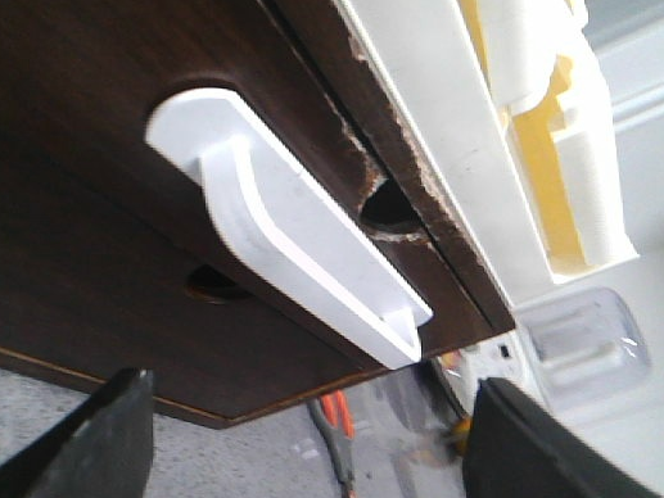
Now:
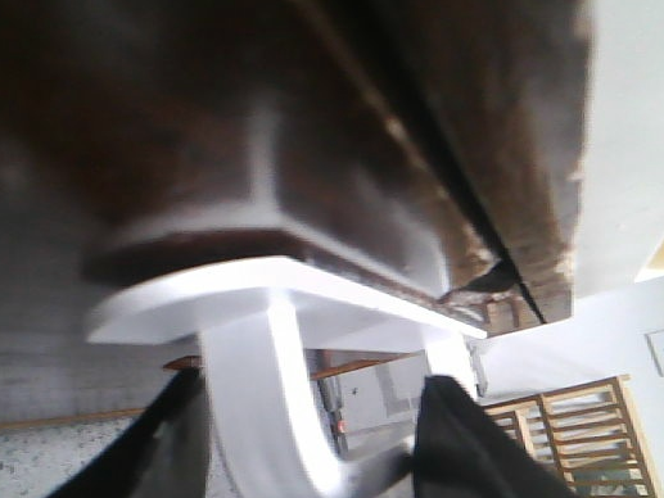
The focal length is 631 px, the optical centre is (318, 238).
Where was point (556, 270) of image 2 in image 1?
[425, 188]
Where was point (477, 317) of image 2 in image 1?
[410, 277]
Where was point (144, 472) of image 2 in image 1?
on the gripper
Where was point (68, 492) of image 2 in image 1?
on the gripper
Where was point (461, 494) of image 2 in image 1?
on the gripper
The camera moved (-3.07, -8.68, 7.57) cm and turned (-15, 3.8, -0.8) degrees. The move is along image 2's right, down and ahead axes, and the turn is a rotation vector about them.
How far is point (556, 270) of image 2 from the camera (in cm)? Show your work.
In image 1: (425, 188)
Lens distortion: small
With the camera's turn undone = (425, 188) rotated by (15, -3.8, 0.8) degrees = (389, 17)
Disparity in y = 17 - 270 = -253 px
Pixels from centre = 17 - 238 = -221 px
Depth = (focal length * move down - pixels from centre * move ahead) / disparity = (631 * (-8.68) - (-221) * 7.57) / (-253) = (-5477.08 - (-1672.97)) / (-253) = -3804.11 / (-253) = 15.0 cm
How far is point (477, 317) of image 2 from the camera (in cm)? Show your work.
In image 1: (410, 277)
Lens distortion: small
With the camera's turn undone = (410, 277) rotated by (15, -3.8, 0.8) degrees = (369, 111)
Disparity in y = 111 - 317 = -206 px
Pixels from centre = 111 - 238 = -127 px
Depth = (focal length * move down - pixels from centre * move ahead) / disparity = (631 * (-8.68) - (-127) * 7.57) / (-206) = (-5477.08 - (-961.39)) / (-206) = -4515.69 / (-206) = 21.9 cm
